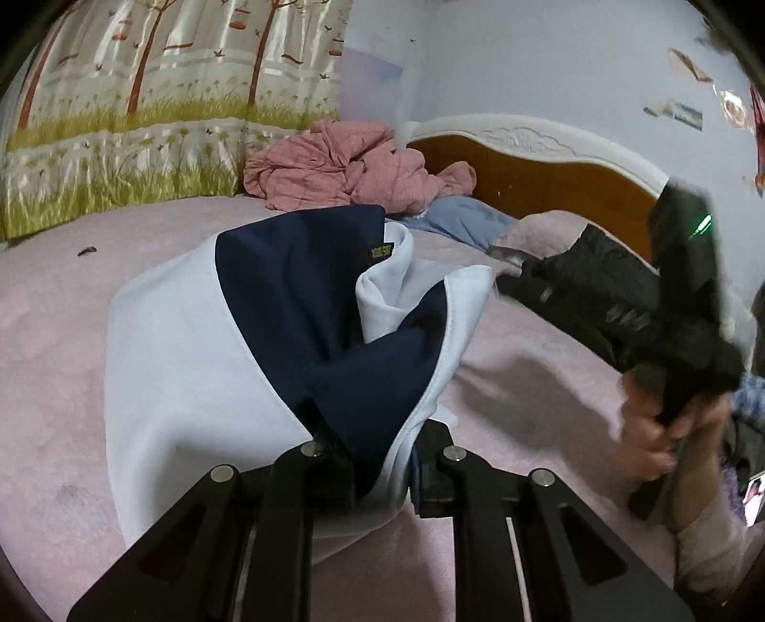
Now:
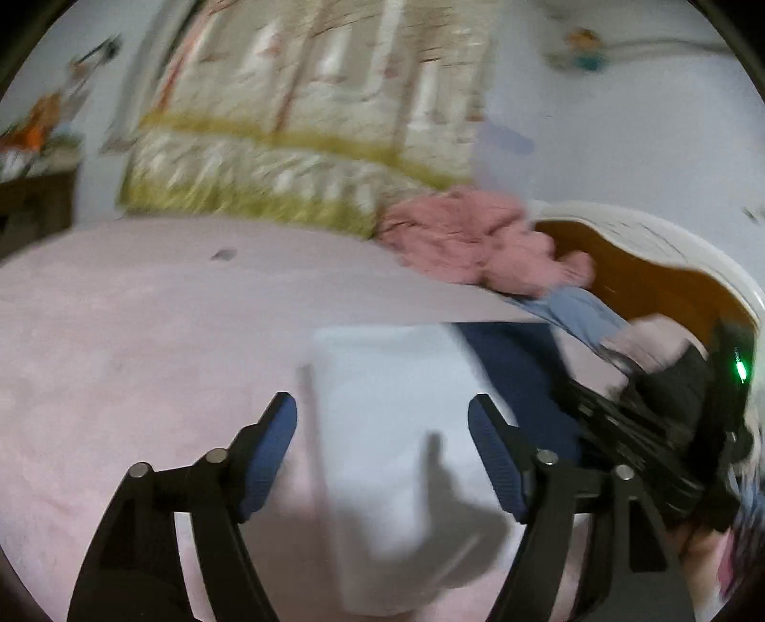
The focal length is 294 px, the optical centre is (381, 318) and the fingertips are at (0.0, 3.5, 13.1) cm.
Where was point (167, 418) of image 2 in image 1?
[32, 426]
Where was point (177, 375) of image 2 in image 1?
[40, 380]
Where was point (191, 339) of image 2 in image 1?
[54, 341]
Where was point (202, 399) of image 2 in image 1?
[59, 395]
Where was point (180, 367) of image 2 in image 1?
[41, 372]
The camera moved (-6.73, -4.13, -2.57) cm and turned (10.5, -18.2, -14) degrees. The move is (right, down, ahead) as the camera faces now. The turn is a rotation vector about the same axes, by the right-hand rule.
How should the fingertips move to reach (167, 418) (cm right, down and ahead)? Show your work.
In image 1: (32, 426)
Lens distortion: too large to triangulate
Depth by eye ≈ 17.8 cm
Right of the camera ≈ -17.1 cm
Down from the camera ≈ 8.0 cm
Offset = (right, down, depth) − fingertips = (-17.1, 8.0, 17.8) − (0.0, 3.5, 13.1) = (-17.1, 4.5, 4.7) cm
Between the fingers? no
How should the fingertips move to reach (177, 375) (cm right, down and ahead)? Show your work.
In image 1: (40, 380)
Lens distortion: too large to triangulate
Depth by eye ≈ 22.6 cm
Right of the camera ≈ -19.5 cm
Down from the camera ≈ 5.4 cm
Offset = (right, down, depth) − fingertips = (-19.5, 5.4, 22.6) − (0.0, 3.5, 13.1) = (-19.5, 1.9, 9.5) cm
Between the fingers? no
